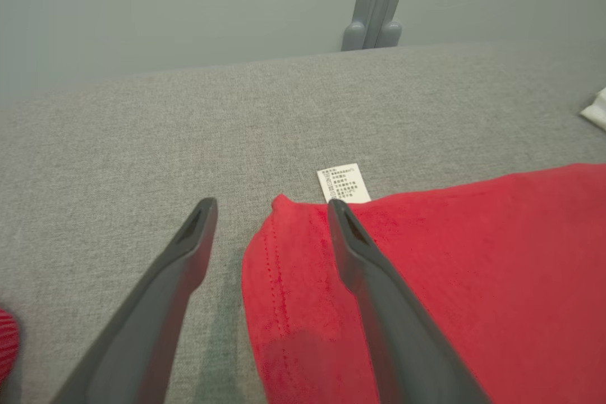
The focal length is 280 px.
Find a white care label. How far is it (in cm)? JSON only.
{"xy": [340, 178], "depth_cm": 16.9}
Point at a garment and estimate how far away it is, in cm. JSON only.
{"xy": [500, 246], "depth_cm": 14.3}
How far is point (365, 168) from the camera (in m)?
0.17
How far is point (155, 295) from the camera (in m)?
0.07
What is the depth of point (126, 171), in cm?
18.4
